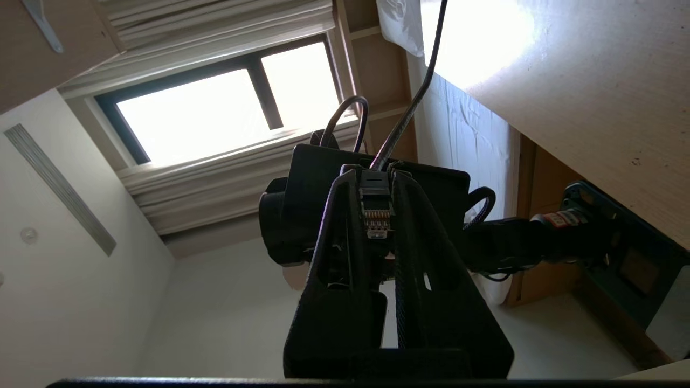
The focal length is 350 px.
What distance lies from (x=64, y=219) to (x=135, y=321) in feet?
2.82

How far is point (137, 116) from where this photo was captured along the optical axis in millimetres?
2634

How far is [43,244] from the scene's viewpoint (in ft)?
6.09

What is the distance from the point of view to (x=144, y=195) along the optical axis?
2780mm

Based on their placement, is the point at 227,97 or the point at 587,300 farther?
the point at 227,97

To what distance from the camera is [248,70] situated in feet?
8.43

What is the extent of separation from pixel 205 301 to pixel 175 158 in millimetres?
1157

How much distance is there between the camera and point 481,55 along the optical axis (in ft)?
2.42

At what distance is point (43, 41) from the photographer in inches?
28.40

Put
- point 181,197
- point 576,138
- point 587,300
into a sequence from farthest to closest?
point 181,197, point 587,300, point 576,138

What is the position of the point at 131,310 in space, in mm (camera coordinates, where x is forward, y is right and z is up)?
(2405, -1506, -810)

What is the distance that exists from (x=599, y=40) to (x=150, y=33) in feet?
8.11

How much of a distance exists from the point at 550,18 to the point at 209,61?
2380 mm

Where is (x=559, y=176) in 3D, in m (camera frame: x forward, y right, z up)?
(1.314, 0.814, 0.071)

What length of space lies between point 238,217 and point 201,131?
2.582ft

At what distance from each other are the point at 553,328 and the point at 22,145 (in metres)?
3.04

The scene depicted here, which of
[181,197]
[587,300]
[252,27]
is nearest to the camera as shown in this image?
[587,300]

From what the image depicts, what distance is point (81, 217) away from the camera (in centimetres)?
217.0

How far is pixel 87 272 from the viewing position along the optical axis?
6.937 feet

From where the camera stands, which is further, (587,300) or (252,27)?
(252,27)

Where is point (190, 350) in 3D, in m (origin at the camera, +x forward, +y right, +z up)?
(2.319, -1.055, -1.049)

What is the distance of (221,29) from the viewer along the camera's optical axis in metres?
2.23

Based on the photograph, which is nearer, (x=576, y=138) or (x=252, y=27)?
(x=576, y=138)
